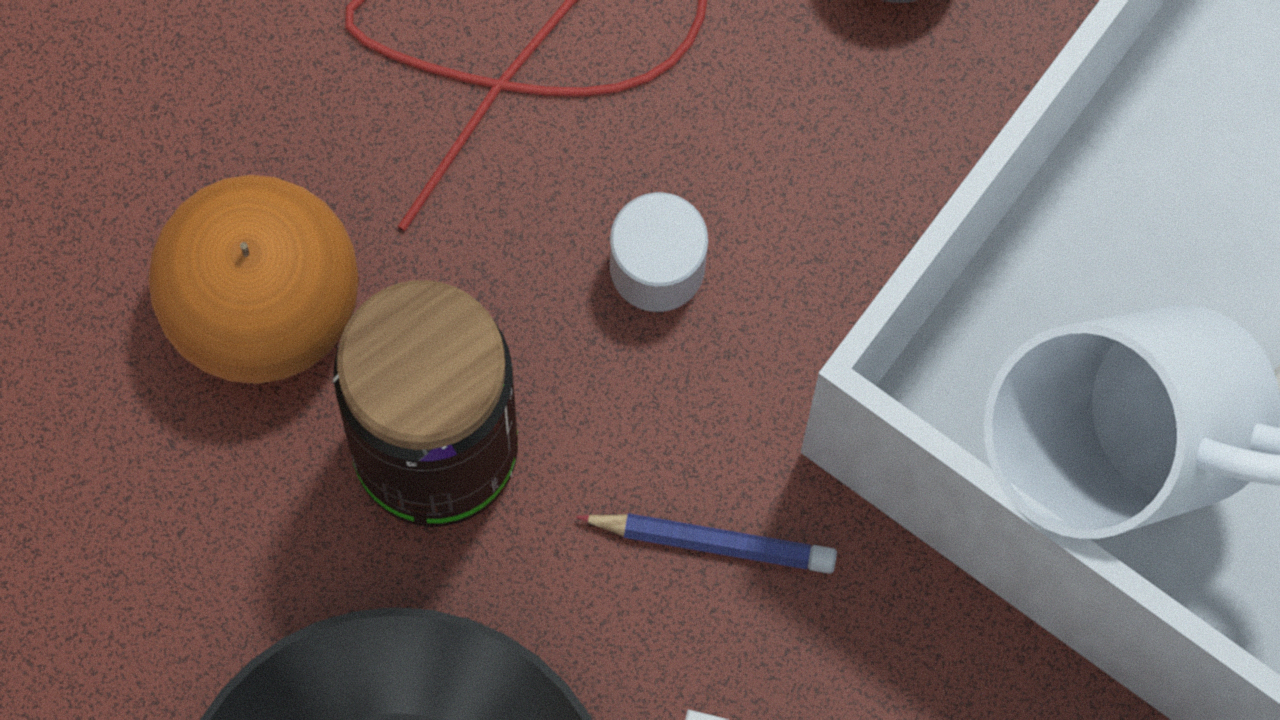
The camera depth at the jar at (427, 403) is 1.34m.
The pencil at (717, 541) lies at roughly 1.46m from the camera.
In camera coordinates, the cylinder at (658, 251) has a depth of 1.45m.
In this image, the depth of the spot at pixel (413, 664) is roughly 1.44m.
From where the picture was taken, the spot at pixel (1041, 257) is about 1.49m away.
The depth of the spot at pixel (1134, 118) is 1.50m.
